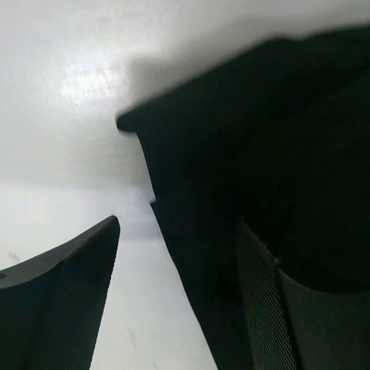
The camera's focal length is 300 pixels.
Quick one: depth of the black cloth seen at [195, 177]? Tell me briefly. -> Estimated at 15.3 centimetres.
nearer the camera? point [159, 293] or point [284, 181]
Answer in a sentence. -> That's point [284, 181].
Point [42, 24] or point [338, 271]: which one is nearer the camera? Answer in a sentence. -> It's point [42, 24].
How far away from the viewer does point [52, 191] sit? Answer in a sentence. -> It's roughly 17.1 centimetres from the lens.
what depth is point [220, 149] at
Answer in a sentence. -> It's roughly 14.5 centimetres from the lens.
From the camera, how far is point [286, 353]? Answer in a sentence. -> Its depth is about 7.0 centimetres.
